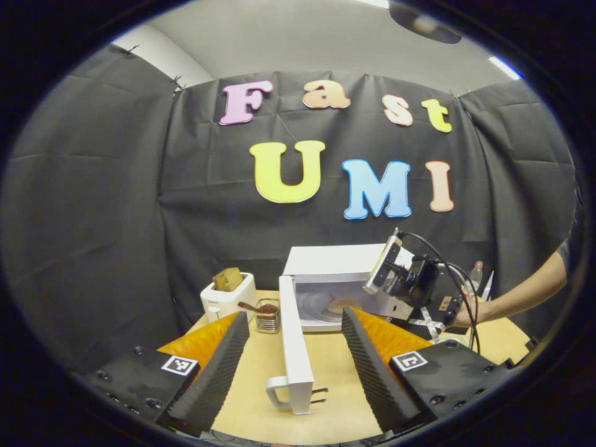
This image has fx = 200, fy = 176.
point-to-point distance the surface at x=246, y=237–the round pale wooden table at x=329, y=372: 707 millimeters.
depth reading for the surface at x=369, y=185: 862 millimeters.
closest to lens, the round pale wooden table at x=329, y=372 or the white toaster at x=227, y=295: The round pale wooden table.
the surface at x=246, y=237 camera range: 879 millimeters.
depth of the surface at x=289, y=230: 883 millimeters.
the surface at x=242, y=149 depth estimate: 854 millimeters.
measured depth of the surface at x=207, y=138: 844 millimeters.
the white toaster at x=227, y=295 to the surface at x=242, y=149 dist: 718 millimeters.
